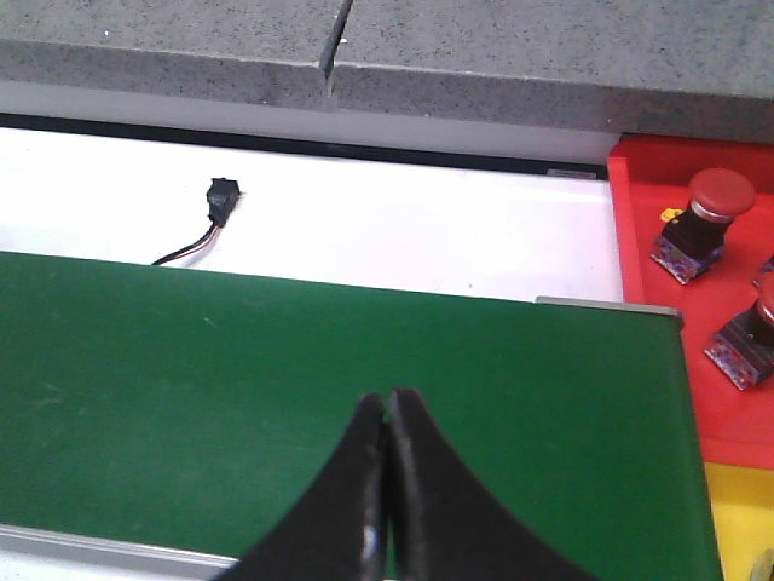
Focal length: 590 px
How far does the red button at (706, 210) sit to either side of the jaws, in cm? A rough figure will do. Use a full sentence. The arm's lateral step to align the jaws with the red button at (706, 210) is 19 centimetres right.
alignment move for the yellow tray at (739, 522), in cm? A rough figure will do. Use a full sentence. The in-plane displacement between the gripper axis and the yellow tray at (739, 522) amounts to 19 centimetres right and 17 centimetres down.
Does the red tray at (631, 242) lie left or right of the jaws? Use a full sentence. Relative to the gripper, the red tray at (631, 242) is on the right.
Where is the green belt at (242, 389) left-right relative to the gripper fingers, and how far, in cm? A rough figure will do. Use a full sentence. The side-to-side move that centers the gripper on the green belt at (242, 389) is 8 centimetres left.
